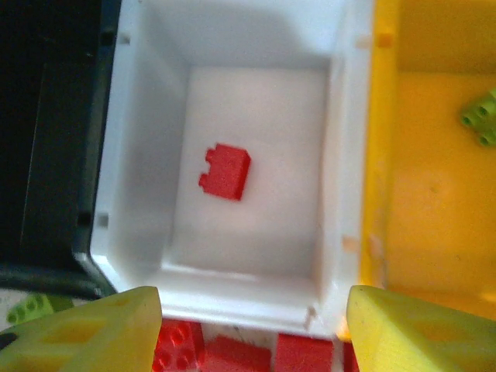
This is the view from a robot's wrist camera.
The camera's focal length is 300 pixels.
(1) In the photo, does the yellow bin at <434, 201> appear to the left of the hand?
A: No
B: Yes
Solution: A
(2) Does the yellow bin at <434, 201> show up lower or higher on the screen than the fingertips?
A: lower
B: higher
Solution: B
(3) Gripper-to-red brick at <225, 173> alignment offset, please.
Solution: Left 1.6 cm; up 0.0 cm
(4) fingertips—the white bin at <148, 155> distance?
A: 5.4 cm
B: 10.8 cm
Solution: B
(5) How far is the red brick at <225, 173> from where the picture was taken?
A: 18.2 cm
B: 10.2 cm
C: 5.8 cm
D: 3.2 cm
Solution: A
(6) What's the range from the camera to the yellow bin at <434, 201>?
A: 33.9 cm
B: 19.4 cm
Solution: B
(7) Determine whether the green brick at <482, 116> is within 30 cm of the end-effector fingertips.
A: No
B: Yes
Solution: B
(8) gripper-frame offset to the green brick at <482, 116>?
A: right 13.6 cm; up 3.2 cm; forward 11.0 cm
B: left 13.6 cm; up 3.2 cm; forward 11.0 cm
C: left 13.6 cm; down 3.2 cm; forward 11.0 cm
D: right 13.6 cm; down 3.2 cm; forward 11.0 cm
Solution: A
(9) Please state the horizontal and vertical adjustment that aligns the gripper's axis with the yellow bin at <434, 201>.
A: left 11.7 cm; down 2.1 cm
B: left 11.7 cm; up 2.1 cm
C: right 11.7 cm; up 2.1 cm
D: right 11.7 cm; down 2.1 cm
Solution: D
